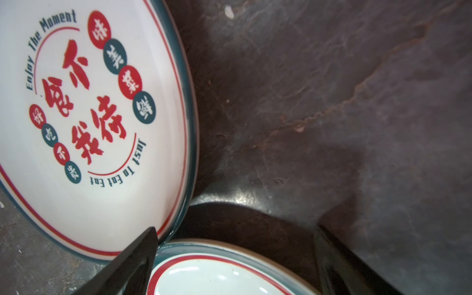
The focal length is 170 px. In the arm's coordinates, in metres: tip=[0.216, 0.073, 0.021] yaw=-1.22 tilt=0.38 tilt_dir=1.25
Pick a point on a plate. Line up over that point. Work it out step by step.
Plate: pixel (99, 133)
Going straight down, the gripper lands at: (240, 224)
Error right in the image ≈ -0.099 m
Error up in the image ≈ 0.050 m
Image right, in the arm's axes = (cos(yaw), sin(yaw)) = (cos(-1.22), sin(-1.22)) = (0.344, -0.939)
Image up, in the arm's axes = (-sin(yaw), cos(yaw)) = (0.939, 0.344)
Move = error right * image right + error up * image up = -0.099 * (0.344, -0.939) + 0.050 * (0.939, 0.344) = (0.013, 0.110) m
New position = tip + move = (0.216, 0.073) + (0.013, 0.110) = (0.229, 0.183) m
Length of the move = sqrt(0.013^2 + 0.110^2) = 0.111 m
Already lined up (within 0.02 m)? 0.111 >= 0.02, so no
